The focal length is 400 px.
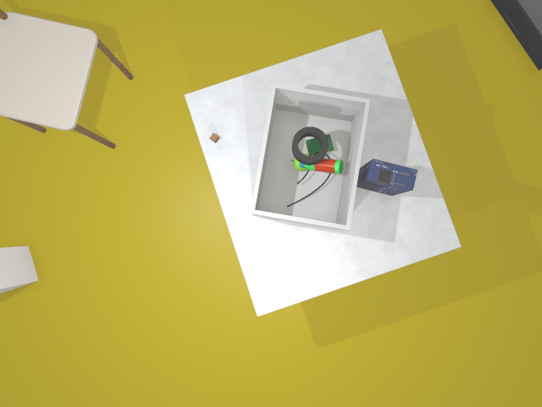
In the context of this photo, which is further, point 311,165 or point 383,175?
point 311,165

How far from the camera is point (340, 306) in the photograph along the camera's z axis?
2.055 meters

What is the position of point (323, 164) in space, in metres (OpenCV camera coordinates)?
(0.170, -0.126, 1.285)

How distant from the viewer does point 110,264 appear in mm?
2077

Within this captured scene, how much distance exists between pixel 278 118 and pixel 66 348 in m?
1.622

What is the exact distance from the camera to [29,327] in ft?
6.760

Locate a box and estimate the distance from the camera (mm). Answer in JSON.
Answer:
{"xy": [386, 177], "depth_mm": 1199}

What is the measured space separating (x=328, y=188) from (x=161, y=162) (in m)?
1.056

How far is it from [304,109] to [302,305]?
1.082m

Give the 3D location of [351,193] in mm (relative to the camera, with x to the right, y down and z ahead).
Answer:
(239, -29, 1199)

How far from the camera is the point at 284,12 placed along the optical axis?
215.3 centimetres

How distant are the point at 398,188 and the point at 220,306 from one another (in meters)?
1.197

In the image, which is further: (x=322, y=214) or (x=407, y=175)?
(x=322, y=214)

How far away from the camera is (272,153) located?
4.668ft

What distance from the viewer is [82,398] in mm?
2037

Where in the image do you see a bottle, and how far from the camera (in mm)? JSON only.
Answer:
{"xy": [326, 166], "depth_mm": 1281}

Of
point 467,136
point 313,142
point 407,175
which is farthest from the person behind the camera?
point 467,136

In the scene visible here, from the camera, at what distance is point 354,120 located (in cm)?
137.1

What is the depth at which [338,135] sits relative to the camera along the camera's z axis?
4.675ft
